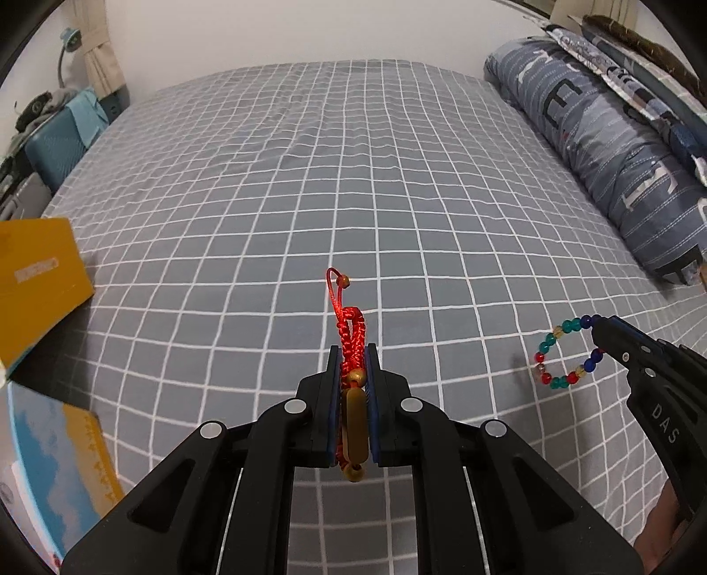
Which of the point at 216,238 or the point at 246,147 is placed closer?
the point at 216,238

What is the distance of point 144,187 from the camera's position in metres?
0.383

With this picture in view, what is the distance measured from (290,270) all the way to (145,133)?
2.368 ft

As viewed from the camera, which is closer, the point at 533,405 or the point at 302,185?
the point at 533,405

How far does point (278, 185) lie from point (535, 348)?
390 mm

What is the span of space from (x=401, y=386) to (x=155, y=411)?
0.228 metres

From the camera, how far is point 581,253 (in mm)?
313

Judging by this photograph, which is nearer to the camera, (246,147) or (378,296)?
(378,296)

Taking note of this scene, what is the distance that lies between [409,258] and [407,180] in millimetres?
168

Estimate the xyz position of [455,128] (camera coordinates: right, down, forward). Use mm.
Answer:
(239, -372, 515)

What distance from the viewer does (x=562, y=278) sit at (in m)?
0.281

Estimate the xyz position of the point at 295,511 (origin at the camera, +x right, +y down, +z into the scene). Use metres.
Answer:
(-0.041, 0.164, 0.148)

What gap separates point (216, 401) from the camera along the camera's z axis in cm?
19.4

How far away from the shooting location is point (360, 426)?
89mm

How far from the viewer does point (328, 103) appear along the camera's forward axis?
1.805 ft

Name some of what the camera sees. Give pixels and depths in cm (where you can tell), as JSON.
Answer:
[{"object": "yellow box", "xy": [36, 283]}, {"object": "red braided cord bracelet", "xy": [351, 330]}, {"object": "grey checked bed sheet", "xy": [354, 199], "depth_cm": 35.0}]

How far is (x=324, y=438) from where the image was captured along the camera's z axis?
6.4 centimetres

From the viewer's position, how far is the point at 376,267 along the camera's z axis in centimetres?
28.2
